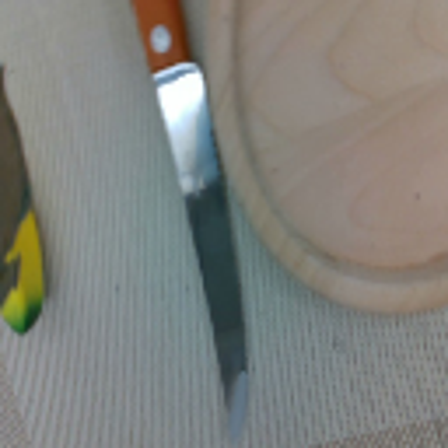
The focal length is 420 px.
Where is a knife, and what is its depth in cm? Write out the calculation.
Location: (197, 138)
Edge pixels: (189, 219), (226, 211)
Apparent size = sqrt((226 - 189)**2 + (219 - 211)**2) = 38 px
Real size ~ 1.5 cm
Depth = focal length * real size / apparent size = 420 * 1.5 / 38 = 16.6 cm
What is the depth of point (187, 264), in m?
0.180
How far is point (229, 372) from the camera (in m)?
0.189
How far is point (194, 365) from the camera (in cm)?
18.9
